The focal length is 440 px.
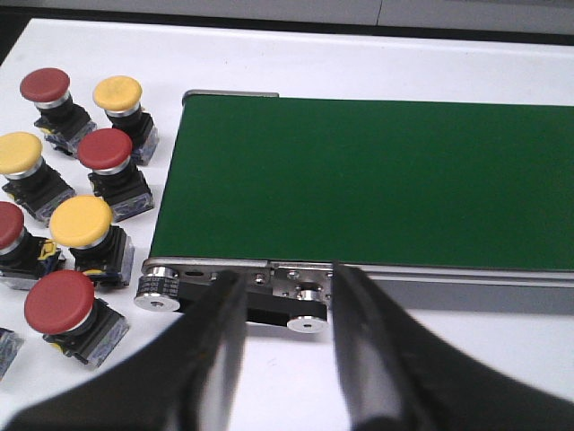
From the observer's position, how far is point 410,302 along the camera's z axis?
13.31 inches

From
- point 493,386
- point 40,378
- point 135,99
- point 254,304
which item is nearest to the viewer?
point 493,386

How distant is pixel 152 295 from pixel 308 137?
6.35 inches

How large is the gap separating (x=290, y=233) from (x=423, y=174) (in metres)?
0.11

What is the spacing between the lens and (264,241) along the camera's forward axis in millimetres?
287

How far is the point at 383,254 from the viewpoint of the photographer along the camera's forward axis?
0.28 m

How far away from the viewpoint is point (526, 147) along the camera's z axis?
1.106ft

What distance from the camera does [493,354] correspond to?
12.52 inches

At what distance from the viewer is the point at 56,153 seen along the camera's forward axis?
1.356 feet

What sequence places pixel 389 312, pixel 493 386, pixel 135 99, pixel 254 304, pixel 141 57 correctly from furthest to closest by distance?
pixel 141 57 → pixel 135 99 → pixel 254 304 → pixel 389 312 → pixel 493 386

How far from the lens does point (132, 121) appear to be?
1.217 ft

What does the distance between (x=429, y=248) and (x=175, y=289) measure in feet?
0.54

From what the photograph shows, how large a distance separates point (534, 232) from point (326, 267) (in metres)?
0.14

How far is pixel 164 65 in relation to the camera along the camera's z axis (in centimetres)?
48.5

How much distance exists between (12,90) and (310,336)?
1.293 ft

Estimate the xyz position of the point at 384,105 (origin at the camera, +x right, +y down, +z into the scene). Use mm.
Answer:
(79, -74, 360)

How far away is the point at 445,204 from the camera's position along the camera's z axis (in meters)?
0.31

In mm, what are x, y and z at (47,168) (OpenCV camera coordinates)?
(-187, -21, 345)

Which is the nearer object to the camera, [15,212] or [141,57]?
[15,212]

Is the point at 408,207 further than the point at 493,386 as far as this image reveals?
Yes

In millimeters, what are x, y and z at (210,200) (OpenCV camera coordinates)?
(-54, 4, 304)

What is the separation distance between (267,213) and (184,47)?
0.956ft

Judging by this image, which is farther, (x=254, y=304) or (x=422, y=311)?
(x=422, y=311)
